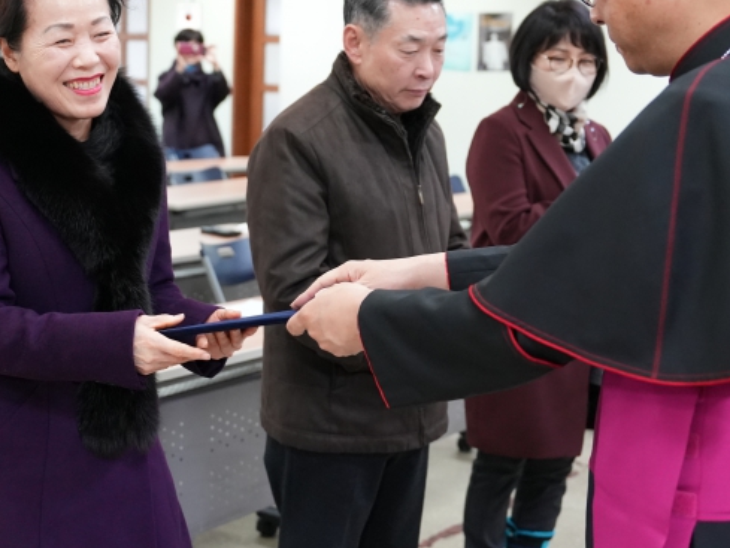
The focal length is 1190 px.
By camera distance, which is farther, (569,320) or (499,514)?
(499,514)

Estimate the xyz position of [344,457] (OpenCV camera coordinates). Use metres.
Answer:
(-0.04, 0.37, 2.41)

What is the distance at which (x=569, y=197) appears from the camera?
131 centimetres

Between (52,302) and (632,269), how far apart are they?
95 cm

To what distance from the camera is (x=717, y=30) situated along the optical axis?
53.1 inches

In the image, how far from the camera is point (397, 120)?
2.49 m

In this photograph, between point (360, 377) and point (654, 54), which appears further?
point (360, 377)

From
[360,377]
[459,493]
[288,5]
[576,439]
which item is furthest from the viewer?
[288,5]

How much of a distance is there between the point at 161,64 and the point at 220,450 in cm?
1124

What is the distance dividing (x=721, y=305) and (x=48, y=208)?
1.01 m

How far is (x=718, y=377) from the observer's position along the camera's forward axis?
124 centimetres

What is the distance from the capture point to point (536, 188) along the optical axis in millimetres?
3177

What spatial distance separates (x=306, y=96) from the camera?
248cm

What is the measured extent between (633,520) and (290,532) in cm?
123

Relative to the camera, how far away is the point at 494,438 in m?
3.18

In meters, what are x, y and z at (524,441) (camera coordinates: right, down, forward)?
(0.41, 0.44, 3.17)

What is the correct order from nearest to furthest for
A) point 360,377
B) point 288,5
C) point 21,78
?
point 21,78, point 360,377, point 288,5

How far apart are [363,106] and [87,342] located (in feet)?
3.09

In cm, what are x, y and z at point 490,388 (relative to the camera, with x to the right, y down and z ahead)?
(14, 13, 137)

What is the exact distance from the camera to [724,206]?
48.8 inches

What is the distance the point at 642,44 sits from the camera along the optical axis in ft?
4.63

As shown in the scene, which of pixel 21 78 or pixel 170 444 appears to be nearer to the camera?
pixel 21 78

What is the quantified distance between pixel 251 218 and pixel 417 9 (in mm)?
538
